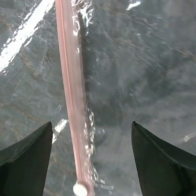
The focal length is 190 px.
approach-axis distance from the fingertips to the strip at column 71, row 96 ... 3.6 cm
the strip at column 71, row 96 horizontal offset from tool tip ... left by 1.8 cm
